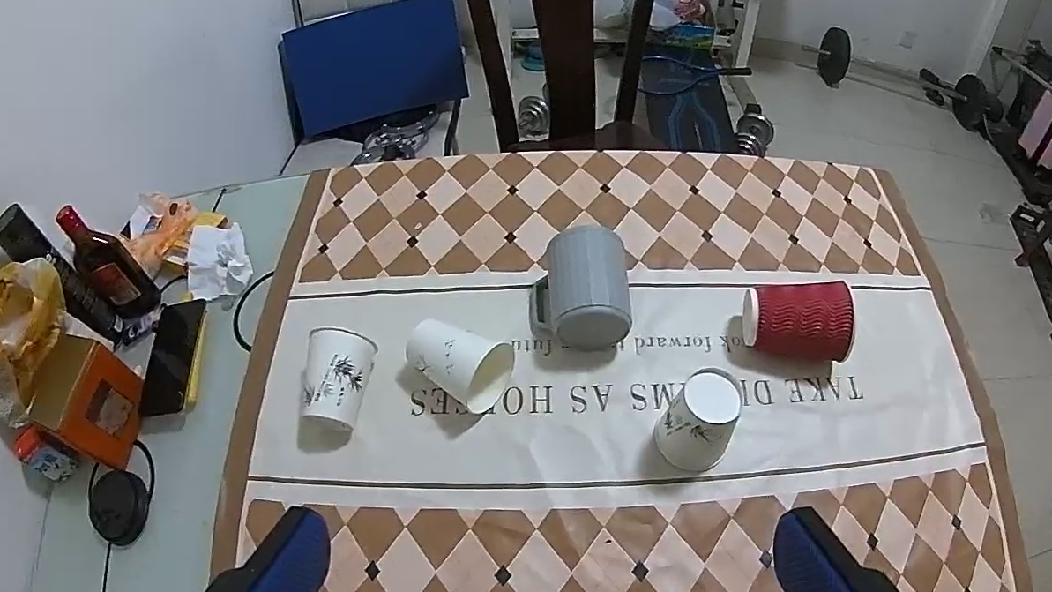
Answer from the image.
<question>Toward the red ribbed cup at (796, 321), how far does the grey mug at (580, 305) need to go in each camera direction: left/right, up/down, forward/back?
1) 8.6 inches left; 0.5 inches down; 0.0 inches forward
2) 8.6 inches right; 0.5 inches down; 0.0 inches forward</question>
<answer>2)</answer>
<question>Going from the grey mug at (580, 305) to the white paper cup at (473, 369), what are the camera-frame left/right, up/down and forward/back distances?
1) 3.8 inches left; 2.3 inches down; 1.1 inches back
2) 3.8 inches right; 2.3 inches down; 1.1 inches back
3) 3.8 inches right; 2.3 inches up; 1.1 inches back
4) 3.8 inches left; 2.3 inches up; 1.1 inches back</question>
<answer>1)</answer>
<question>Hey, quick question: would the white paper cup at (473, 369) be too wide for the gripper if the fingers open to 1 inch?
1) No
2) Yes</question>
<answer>2)</answer>
